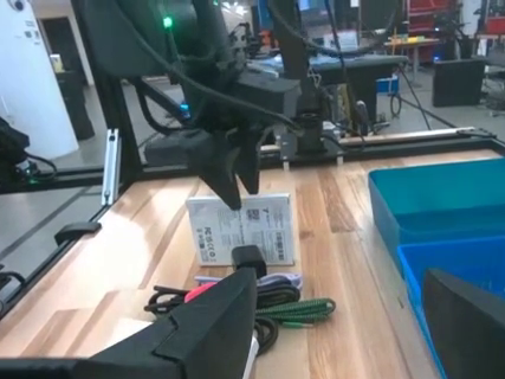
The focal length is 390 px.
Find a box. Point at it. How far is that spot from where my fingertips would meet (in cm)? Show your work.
Where the fingertips would meet: at (342, 281), depth ≈ 10.9 cm
Box: at (257, 225), depth ≈ 43.8 cm
Ahead = object depth − fingertip depth = 43.8 − 10.9 = 32.9 cm
Right of the fingertips ≈ -6.6 cm
Down from the fingertips ≈ -0.8 cm
Distance = √(ahead² + right² + down²) = √(32.9² + (-6.6)² + (-0.8)²) = 33.6 cm
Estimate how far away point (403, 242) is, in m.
0.375
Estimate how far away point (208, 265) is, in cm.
46.6
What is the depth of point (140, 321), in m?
0.377
